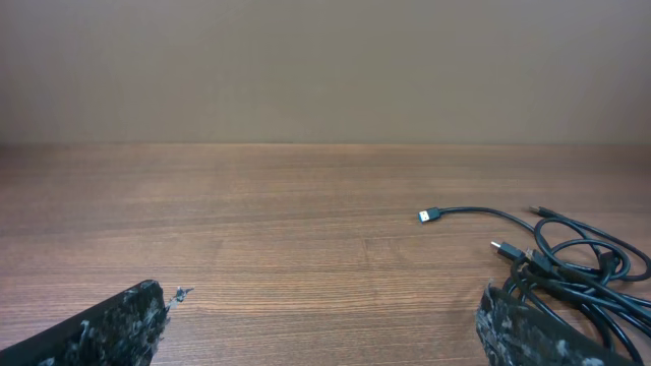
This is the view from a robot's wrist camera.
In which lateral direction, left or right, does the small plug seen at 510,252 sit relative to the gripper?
right
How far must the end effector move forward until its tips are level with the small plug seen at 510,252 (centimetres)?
approx. 21.9 centimetres
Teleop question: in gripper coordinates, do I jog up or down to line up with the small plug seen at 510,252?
down
